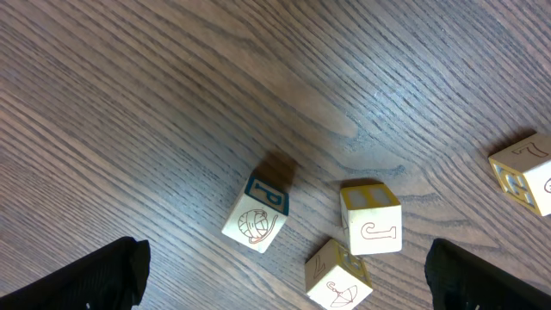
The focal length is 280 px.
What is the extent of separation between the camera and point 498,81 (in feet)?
0.524

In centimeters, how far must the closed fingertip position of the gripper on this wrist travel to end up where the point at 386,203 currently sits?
8.9

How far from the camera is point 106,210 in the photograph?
0.202 meters

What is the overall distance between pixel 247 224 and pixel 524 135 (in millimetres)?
175

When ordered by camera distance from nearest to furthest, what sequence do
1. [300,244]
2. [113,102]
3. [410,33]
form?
1. [410,33]
2. [113,102]
3. [300,244]

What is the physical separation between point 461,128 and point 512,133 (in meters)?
0.031

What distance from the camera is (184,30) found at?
0.533ft

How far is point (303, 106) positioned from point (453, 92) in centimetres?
8.8

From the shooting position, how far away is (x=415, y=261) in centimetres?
20.0

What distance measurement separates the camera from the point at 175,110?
0.177 m

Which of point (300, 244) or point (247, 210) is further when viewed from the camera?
point (300, 244)

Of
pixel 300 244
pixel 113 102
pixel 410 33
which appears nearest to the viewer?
pixel 410 33

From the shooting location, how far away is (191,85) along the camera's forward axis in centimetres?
17.2

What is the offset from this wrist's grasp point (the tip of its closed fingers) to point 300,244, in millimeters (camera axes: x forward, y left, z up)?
(106, -18, -31)

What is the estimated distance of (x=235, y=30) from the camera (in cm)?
16.1

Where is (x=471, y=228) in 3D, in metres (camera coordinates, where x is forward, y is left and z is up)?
(0.189, -0.133, -0.050)

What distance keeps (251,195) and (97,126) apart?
114mm

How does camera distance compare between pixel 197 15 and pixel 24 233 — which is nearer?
pixel 197 15

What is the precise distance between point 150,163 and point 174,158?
0.018 meters

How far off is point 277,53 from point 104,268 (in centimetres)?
13.5

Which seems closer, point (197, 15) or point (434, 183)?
point (197, 15)

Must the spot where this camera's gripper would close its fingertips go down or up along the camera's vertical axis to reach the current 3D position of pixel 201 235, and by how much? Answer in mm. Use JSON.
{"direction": "down", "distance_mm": 25}

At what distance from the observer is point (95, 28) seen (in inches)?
6.50

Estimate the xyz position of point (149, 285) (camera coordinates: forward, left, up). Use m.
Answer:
(0.221, 0.101, -0.103)

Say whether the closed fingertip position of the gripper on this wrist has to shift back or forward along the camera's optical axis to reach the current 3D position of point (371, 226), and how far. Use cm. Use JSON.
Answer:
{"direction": "forward", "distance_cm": 6.3}

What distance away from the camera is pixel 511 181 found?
159 mm

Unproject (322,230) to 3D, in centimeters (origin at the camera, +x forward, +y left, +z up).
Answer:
(19.7, -3.2, -5.2)
